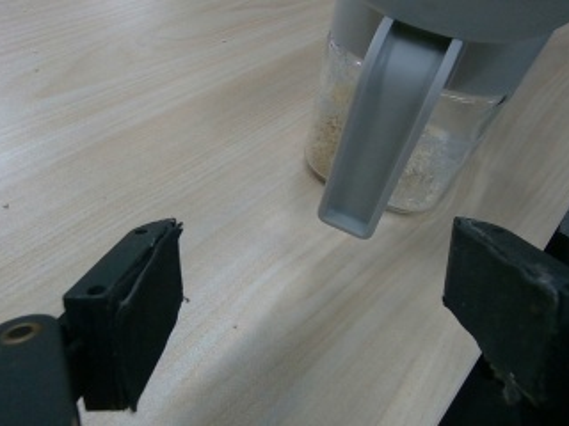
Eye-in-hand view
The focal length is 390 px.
Give the depth of the spot at pixel (239, 174) relative to the camera.
(A) 73.1 cm
(B) 19.0 cm
(C) 143.7 cm
(D) 37.2 cm
(B)

closer one? the spot at pixel (516, 52) / the jar @ (448, 155)
(A) the spot at pixel (516, 52)
(B) the jar @ (448, 155)
(A)

Tell me whether the spot at pixel (392, 228) is closer to the camera than the spot at pixel (18, 309).
(A) No
(B) Yes
(A)

